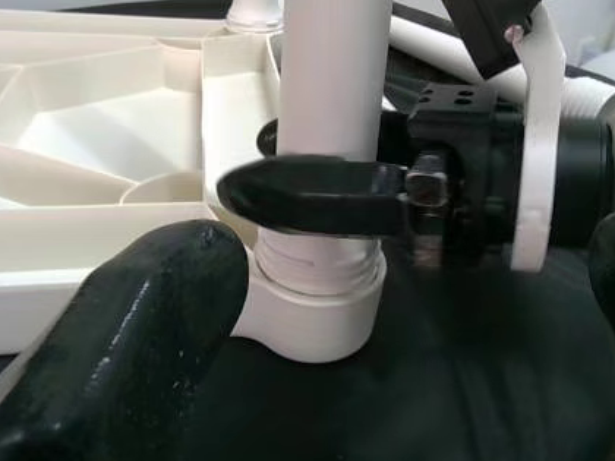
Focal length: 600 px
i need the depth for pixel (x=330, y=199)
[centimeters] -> 17.3 cm.
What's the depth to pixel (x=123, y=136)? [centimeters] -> 36.0 cm.
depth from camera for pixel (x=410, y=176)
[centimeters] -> 17.1 cm.
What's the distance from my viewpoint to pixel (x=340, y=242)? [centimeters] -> 20.5 cm.
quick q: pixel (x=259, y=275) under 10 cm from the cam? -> No.
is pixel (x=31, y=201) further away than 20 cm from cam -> Yes.
